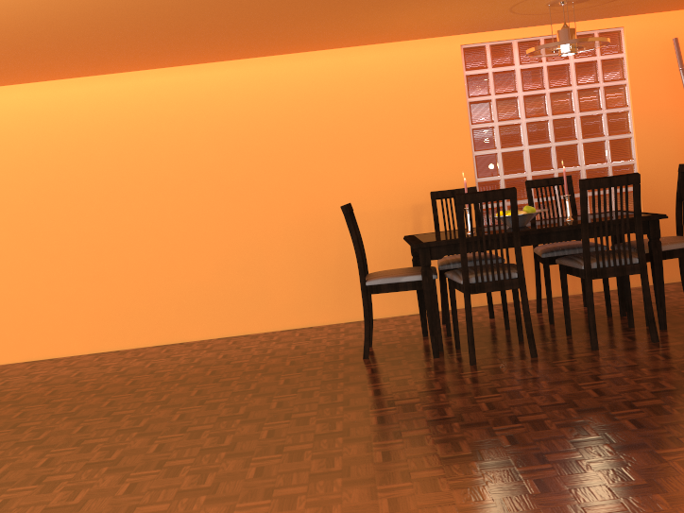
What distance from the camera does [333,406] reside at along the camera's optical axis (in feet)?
11.4

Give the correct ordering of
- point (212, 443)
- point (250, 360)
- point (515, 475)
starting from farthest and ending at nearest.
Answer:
point (250, 360)
point (212, 443)
point (515, 475)

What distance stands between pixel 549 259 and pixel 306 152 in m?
1.76

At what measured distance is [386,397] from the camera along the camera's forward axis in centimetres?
352

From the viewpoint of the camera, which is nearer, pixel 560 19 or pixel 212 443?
pixel 212 443

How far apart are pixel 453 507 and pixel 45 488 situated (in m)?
1.45

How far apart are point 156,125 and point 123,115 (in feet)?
0.72

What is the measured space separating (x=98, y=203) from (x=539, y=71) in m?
3.00

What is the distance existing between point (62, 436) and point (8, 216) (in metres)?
2.39

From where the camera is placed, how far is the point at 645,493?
2.21m

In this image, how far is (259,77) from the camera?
5.41 m

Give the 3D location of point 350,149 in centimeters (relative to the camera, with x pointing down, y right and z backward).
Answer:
(-70, 6, -544)

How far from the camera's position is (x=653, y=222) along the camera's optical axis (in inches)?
160

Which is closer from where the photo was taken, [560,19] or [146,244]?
[560,19]

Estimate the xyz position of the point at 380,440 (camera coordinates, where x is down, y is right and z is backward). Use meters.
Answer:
(0.64, 0.13, -2.95)

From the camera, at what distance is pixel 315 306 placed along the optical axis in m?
5.53

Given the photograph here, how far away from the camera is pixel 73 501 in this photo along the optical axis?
2746 mm

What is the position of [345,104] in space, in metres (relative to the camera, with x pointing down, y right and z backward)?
(-0.99, 0.02, -5.41)

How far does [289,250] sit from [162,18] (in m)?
2.14

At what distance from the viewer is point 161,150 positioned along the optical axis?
17.9ft

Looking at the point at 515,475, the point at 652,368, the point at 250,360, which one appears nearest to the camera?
the point at 515,475

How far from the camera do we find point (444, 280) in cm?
460

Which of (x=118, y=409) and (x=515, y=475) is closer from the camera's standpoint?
(x=515, y=475)
